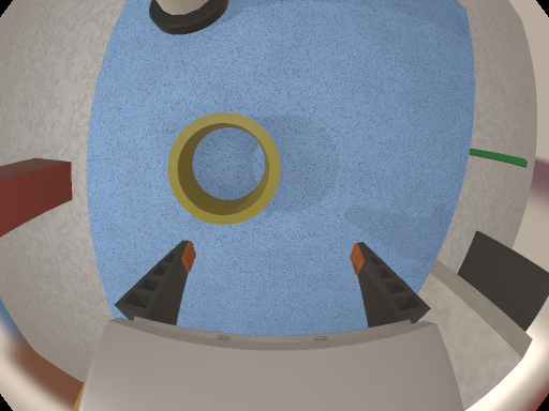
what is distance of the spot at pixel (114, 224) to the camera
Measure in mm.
206 mm
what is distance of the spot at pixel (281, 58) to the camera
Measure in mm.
178 mm
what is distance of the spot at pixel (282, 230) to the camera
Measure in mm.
235 mm
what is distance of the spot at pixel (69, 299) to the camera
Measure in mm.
1084 mm
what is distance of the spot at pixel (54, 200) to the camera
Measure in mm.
700 mm
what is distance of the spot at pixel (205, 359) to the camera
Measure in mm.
49 mm
